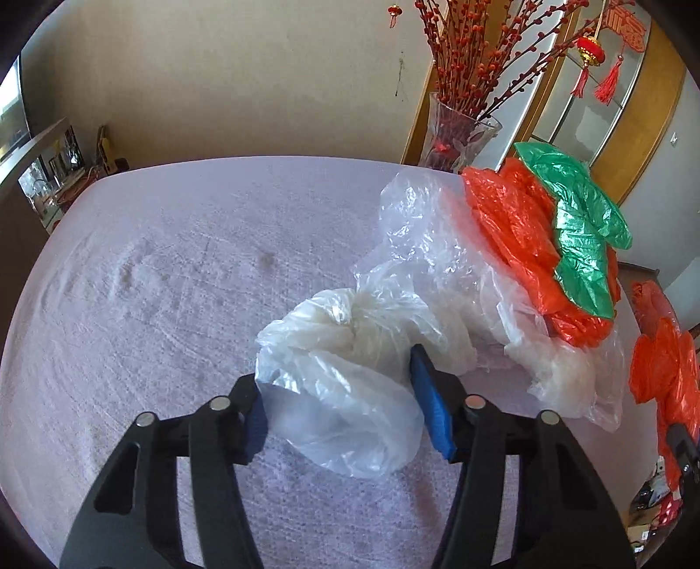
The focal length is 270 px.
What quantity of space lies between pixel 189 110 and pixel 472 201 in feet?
2.621

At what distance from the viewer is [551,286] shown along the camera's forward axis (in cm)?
11.0

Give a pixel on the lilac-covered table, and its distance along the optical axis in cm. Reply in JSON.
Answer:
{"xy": [153, 263], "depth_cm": 14.8}

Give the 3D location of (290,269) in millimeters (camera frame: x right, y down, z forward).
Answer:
(-35, -10, 161)

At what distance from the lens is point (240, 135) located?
2.144ft

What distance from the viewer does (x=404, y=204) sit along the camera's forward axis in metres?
0.132

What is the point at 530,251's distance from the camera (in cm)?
12.0

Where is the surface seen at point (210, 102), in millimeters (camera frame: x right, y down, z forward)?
(-382, -508, 544)

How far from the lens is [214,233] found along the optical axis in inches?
6.66

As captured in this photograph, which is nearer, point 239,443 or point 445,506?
point 239,443

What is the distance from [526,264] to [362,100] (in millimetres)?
700

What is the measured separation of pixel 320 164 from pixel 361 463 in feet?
0.772

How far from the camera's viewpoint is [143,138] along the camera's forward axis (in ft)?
1.853

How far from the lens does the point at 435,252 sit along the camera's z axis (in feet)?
0.415

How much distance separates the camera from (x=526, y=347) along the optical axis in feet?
0.380

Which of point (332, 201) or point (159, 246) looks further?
point (332, 201)

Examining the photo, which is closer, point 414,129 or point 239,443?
point 239,443

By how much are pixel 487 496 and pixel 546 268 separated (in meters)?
0.120

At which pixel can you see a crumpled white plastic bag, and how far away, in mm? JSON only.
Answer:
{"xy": [341, 394], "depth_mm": 84}
